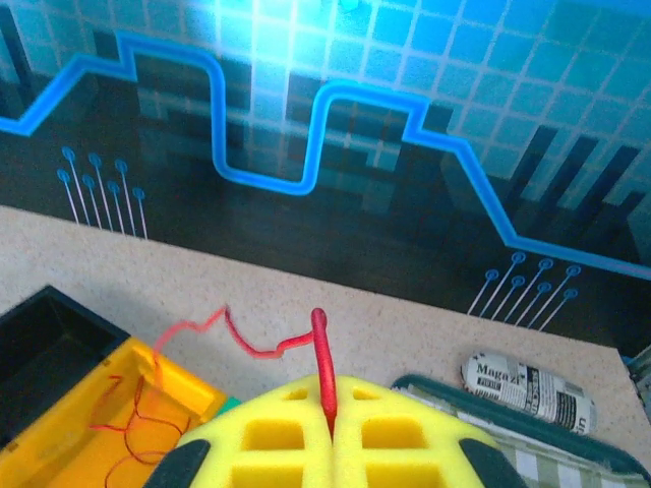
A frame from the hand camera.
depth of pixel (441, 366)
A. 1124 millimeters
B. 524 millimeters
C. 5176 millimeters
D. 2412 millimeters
B
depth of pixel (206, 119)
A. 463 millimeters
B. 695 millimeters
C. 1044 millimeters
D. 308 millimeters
A
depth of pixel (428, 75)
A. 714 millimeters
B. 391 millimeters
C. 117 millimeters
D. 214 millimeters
B
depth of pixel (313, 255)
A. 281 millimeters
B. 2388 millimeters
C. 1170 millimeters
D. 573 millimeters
D
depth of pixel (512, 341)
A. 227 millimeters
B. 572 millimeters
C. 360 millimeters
B
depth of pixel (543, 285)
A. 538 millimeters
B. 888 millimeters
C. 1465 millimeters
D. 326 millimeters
A
